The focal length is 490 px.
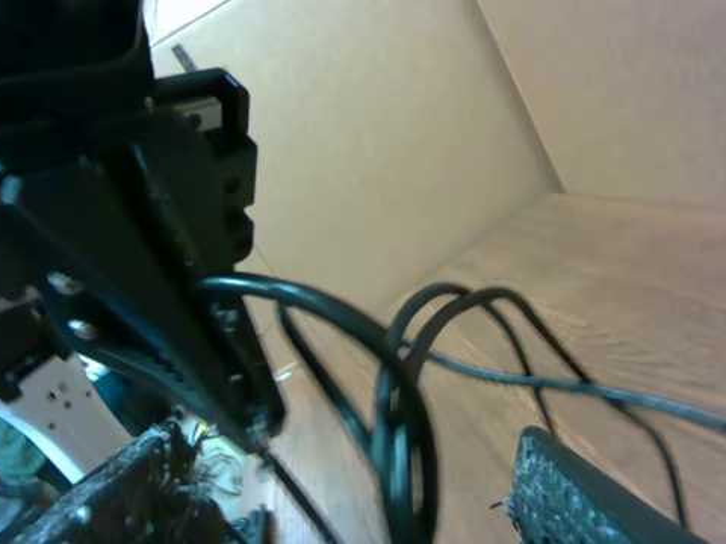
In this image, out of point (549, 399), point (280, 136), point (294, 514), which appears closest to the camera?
point (549, 399)

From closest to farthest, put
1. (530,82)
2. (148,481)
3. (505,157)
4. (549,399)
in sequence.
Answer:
1. (148,481)
2. (549,399)
3. (530,82)
4. (505,157)

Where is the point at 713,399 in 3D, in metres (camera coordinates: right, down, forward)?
(0.315, 0.115, 0.440)

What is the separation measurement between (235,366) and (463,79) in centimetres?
107.0

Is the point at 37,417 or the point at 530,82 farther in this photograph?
the point at 530,82

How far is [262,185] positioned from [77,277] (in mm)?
960

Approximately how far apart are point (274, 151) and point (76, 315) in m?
0.94

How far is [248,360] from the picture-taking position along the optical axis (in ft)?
0.39

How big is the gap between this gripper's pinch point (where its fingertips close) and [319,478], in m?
0.64

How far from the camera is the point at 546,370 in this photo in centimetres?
58.4

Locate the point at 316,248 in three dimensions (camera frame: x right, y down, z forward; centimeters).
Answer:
(-10.1, -5.1, 108.3)

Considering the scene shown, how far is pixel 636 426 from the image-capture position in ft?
1.51

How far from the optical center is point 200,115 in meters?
0.15

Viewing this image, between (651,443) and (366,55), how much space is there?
884 millimetres

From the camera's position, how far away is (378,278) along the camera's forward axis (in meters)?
1.11

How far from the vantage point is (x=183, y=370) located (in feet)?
0.38

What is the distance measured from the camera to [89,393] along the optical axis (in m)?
0.40

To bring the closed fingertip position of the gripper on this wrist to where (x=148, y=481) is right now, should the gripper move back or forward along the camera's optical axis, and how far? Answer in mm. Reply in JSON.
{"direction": "back", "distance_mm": 21}

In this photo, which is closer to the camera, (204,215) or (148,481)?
(148,481)

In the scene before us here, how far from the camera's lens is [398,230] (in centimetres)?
109.9

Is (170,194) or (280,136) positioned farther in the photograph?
(280,136)

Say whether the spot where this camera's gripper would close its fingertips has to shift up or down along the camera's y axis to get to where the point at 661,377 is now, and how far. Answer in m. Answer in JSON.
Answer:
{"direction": "down", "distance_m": 0.072}

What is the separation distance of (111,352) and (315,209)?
3.101 feet

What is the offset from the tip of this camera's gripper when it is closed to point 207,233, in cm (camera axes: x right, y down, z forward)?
(-3.8, -4.4, 2.8)

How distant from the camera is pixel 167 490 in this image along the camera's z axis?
80 mm

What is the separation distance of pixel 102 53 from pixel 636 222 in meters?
0.83

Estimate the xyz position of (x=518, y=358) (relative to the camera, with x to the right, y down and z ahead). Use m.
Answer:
(0.201, 0.113, 0.639)
